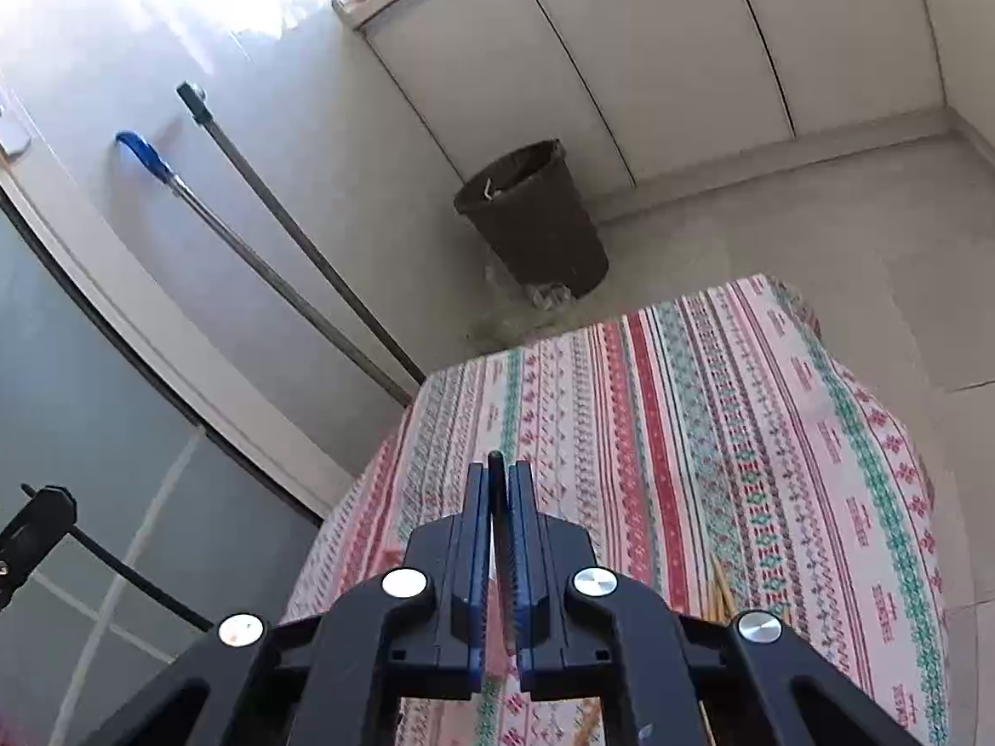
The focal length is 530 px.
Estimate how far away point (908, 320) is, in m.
0.624
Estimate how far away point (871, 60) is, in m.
0.756
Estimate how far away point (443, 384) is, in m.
0.679
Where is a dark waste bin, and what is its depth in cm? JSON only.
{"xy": [524, 203], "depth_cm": 97.0}
